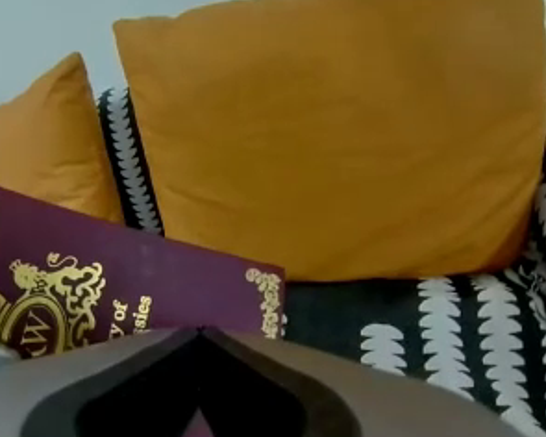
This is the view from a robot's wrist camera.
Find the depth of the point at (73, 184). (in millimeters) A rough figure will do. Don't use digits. three hundred thirty-seven millimetres
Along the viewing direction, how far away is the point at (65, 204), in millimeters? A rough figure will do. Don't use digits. three hundred forty-two millimetres
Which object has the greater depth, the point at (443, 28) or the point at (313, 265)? the point at (313, 265)
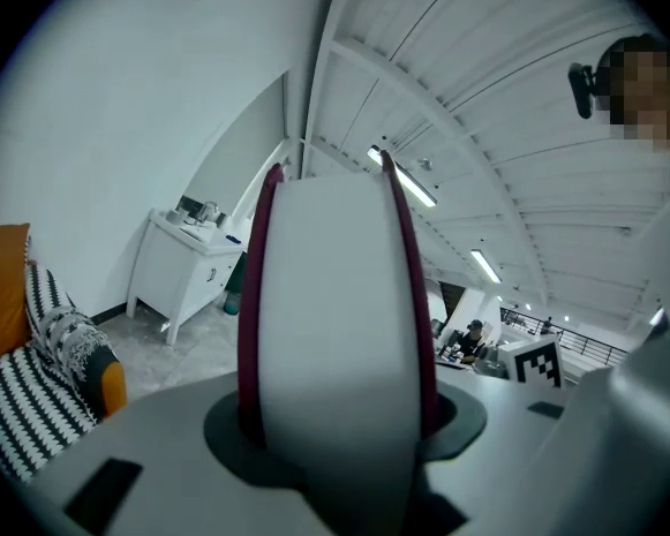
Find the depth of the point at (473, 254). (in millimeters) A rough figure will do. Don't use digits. two thousand five hundred twenty-four millimetres
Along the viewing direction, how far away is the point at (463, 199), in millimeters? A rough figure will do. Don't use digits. two thousand thirty-three millimetres
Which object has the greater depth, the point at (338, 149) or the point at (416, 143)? the point at (338, 149)
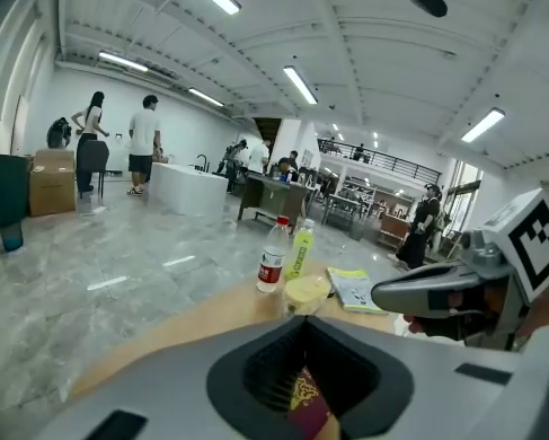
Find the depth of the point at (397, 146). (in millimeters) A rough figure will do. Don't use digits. four thousand five hundred twenty-three millimetres
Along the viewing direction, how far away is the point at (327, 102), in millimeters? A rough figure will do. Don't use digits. three thousand three hundred thirty-three millimetres
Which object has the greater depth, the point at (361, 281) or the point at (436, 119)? the point at (436, 119)
